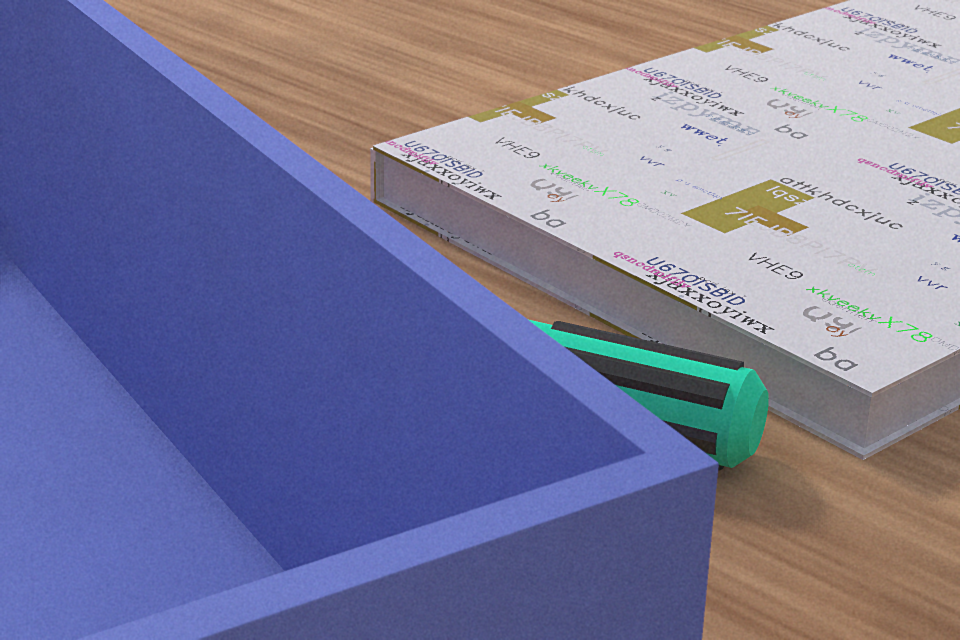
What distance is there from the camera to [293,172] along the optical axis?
0.265 metres

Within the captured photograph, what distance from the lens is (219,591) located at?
0.977 ft

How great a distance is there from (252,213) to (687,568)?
0.339 feet

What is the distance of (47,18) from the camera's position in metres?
0.341

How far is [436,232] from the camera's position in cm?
42.1

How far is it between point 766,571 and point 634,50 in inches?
9.85

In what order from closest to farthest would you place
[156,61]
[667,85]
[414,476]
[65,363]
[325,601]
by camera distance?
1. [325,601]
2. [414,476]
3. [156,61]
4. [65,363]
5. [667,85]

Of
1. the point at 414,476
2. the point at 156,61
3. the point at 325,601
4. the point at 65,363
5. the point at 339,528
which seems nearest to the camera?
the point at 325,601

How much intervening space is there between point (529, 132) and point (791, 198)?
6.6 cm

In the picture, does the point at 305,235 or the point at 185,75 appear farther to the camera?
the point at 185,75

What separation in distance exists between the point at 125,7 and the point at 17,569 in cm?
28.8

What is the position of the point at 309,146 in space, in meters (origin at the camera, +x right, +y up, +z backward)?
(-0.042, 0.043, -0.465)

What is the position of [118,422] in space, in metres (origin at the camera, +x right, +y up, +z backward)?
(-0.066, -0.019, -0.342)

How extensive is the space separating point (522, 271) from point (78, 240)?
98mm

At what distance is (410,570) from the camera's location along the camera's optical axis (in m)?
0.182

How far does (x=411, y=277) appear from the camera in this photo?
0.785ft

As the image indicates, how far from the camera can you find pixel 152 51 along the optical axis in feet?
1.007

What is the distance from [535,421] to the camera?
220 mm

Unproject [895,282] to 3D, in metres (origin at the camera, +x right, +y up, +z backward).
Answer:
(0.083, 0.007, -0.374)

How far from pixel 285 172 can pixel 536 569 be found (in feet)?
0.307

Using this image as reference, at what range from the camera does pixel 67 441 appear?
0.336 metres

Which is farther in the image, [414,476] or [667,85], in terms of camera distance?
[667,85]
